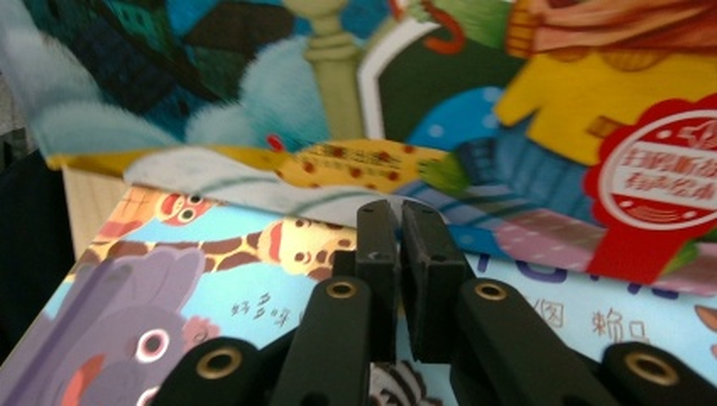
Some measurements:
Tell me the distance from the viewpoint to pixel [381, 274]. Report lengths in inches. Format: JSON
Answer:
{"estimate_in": 2.7}
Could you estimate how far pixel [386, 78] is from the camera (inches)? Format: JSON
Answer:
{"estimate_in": 3.6}
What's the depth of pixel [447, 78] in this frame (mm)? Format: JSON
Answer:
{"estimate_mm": 86}
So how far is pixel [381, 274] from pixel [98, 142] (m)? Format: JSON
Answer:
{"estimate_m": 0.119}
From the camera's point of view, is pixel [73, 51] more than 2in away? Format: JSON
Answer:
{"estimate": true}
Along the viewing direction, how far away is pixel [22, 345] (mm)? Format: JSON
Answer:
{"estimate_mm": 104}
